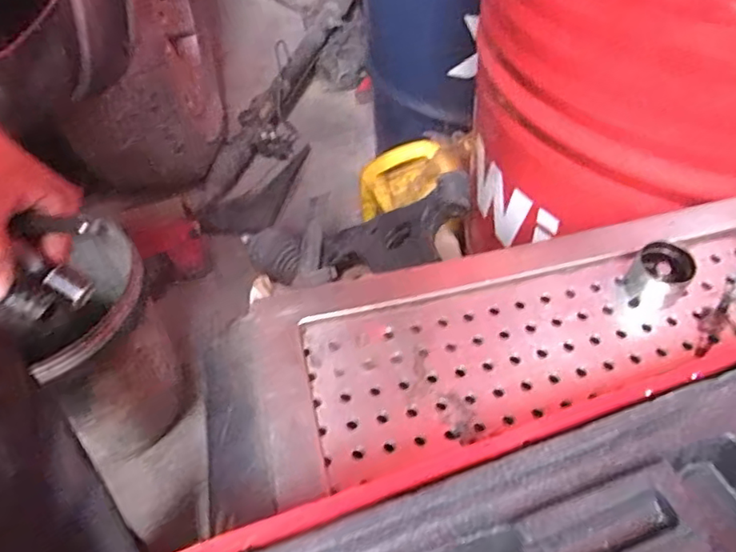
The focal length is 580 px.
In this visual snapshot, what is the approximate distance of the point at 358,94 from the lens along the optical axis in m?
1.66

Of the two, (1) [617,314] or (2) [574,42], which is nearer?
(1) [617,314]

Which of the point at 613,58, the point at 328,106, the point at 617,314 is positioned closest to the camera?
the point at 617,314

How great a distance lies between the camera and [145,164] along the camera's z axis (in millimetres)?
1120

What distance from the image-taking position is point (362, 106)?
5.401 feet

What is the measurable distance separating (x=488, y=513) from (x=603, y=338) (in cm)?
13.9

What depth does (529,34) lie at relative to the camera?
51.1 centimetres

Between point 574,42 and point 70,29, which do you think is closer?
point 574,42

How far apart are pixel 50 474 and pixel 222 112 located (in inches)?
47.02

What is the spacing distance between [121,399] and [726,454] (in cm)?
81.5

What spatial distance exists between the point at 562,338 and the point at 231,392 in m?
0.19

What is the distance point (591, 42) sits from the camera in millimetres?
464

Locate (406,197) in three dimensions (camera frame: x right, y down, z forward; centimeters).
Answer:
(7.0, -14.2, 103.3)

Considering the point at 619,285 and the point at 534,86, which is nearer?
the point at 619,285

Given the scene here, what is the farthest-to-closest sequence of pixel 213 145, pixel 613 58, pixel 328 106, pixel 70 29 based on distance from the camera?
pixel 328 106 → pixel 213 145 → pixel 70 29 → pixel 613 58

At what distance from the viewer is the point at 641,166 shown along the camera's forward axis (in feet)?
1.62

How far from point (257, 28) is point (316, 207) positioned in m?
1.36

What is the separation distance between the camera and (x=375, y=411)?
30.2cm

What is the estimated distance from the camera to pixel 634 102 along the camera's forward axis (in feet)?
1.55

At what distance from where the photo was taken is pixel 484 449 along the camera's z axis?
28.7 cm

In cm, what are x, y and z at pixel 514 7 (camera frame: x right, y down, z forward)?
(13.4, -24.5, 52.1)

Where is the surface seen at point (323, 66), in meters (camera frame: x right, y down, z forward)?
(-0.130, -0.617, 1.705)

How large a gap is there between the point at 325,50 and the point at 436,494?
167.9cm
